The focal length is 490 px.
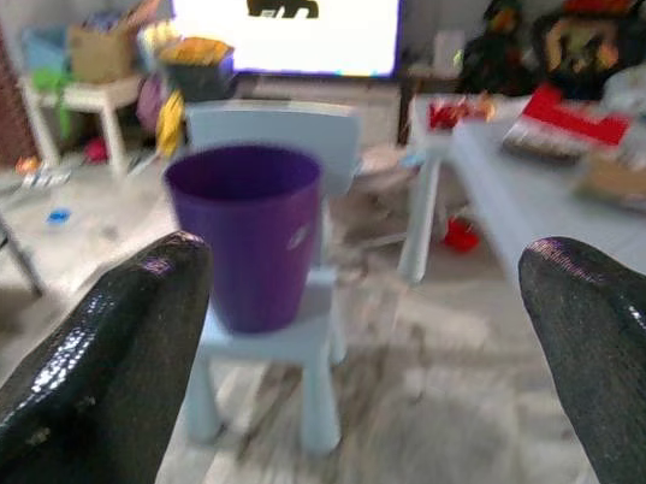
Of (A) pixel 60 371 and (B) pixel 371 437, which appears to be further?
(B) pixel 371 437

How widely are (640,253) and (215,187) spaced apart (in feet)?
2.526

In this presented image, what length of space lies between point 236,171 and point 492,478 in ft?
2.650

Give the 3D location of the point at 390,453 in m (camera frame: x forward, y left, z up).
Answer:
(1.053, -0.143, -0.447)

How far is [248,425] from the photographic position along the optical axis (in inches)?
43.86

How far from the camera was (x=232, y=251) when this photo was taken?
84.9 cm

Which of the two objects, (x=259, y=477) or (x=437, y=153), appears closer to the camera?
(x=259, y=477)

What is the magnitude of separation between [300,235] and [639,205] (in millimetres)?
551

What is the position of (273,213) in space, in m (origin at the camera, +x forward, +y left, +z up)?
(0.833, 0.084, 0.050)

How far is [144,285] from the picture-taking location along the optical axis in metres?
0.072

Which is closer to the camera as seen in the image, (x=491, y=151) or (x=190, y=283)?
(x=190, y=283)

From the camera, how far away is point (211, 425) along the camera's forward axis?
41.85 inches

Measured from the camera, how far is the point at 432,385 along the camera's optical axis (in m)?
1.206

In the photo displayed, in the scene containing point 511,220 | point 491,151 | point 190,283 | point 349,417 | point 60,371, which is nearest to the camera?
point 60,371

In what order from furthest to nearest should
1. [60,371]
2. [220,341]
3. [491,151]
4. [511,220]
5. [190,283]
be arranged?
[220,341], [491,151], [511,220], [190,283], [60,371]

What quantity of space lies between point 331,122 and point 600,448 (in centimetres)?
99.5

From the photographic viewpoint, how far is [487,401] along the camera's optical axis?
3.817 feet

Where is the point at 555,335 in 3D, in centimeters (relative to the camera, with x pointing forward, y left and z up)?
(9.0, -4.3, -1.7)

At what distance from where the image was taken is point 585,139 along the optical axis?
1.771 ft

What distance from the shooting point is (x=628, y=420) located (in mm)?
69

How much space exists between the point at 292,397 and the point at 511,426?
0.503 m

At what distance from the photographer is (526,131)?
54.9 centimetres

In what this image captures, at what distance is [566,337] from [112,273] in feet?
0.250
